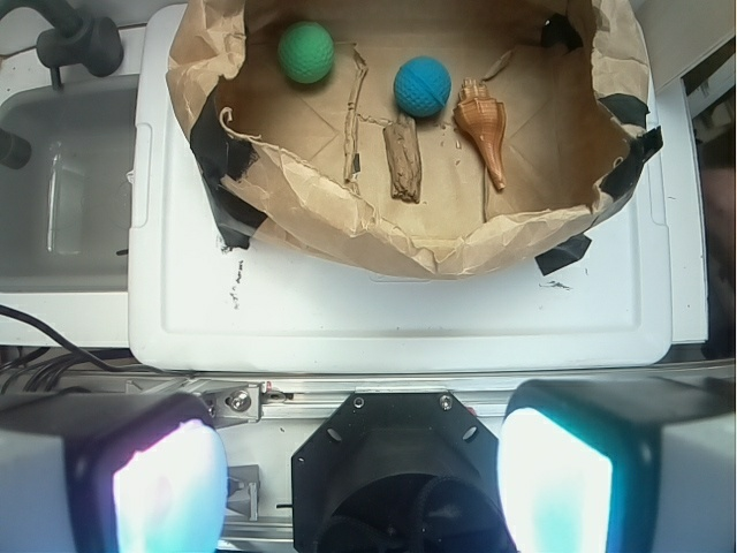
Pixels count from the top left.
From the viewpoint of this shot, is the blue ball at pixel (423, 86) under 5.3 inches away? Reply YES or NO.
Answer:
NO
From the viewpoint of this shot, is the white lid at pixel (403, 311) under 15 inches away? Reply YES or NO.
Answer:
YES
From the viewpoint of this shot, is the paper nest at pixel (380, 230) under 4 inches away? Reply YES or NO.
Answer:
NO
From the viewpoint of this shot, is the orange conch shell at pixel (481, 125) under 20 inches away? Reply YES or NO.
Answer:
YES
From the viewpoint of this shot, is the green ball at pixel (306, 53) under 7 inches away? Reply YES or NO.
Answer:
NO
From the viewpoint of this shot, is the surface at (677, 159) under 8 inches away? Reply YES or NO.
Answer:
NO
